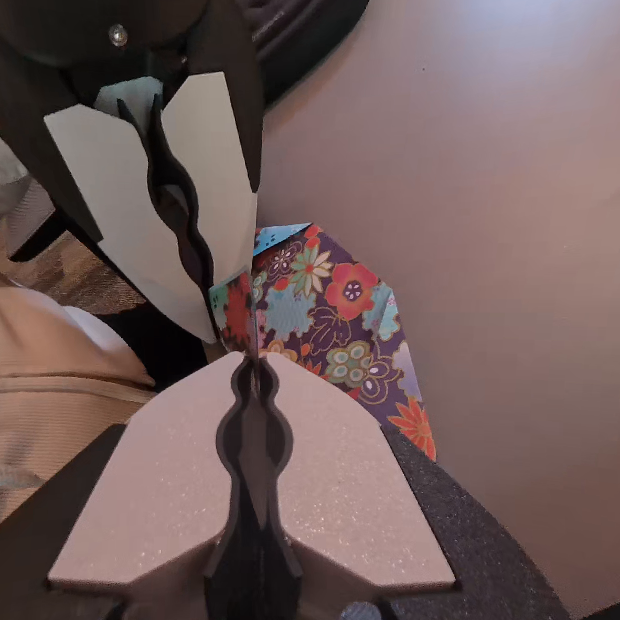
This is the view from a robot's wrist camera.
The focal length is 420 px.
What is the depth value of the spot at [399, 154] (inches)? Roughly 7.3 in
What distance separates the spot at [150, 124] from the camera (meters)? Roughly 0.175 m
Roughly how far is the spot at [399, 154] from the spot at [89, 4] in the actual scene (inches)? Roughly 4.6 in
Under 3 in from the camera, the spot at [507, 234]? No
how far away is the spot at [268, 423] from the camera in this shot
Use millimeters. Roughly 100 mm
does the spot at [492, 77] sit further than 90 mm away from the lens Yes
